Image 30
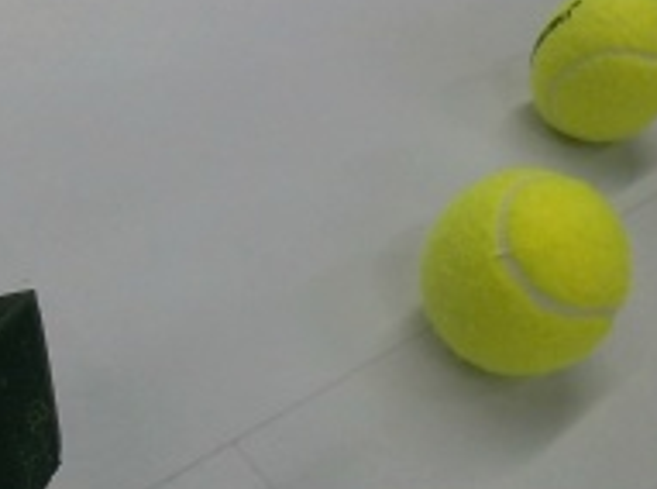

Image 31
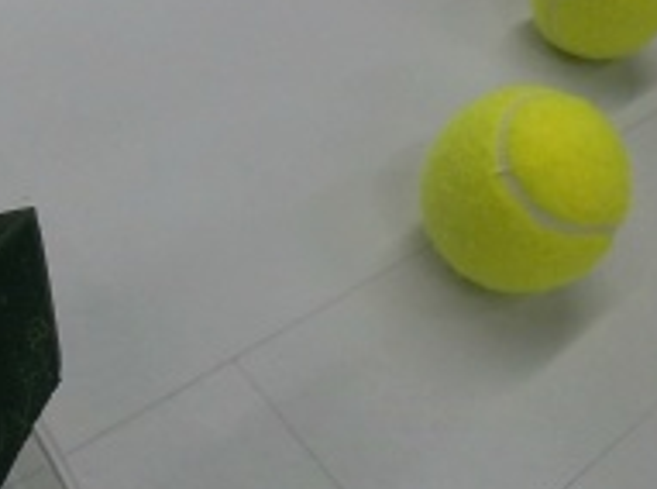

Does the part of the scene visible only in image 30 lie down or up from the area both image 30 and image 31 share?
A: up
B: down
A: up
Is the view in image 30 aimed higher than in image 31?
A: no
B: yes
B: yes
